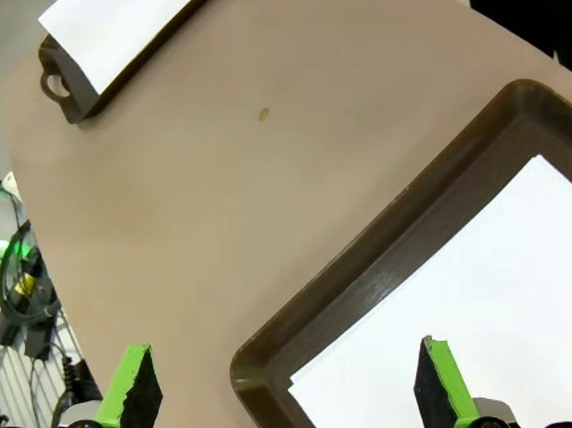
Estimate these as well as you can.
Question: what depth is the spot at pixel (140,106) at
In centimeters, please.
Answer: Estimated at 62.4 centimeters.

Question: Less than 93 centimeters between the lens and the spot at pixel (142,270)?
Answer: Yes.

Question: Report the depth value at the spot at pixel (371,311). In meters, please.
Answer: Roughly 0.400 meters from the viewpoint.

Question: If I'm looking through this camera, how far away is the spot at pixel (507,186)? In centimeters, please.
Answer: About 38.0 centimeters.

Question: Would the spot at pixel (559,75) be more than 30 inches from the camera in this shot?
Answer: No.

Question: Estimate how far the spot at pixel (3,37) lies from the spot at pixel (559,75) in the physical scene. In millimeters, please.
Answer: Roughly 3939 millimeters in a straight line.

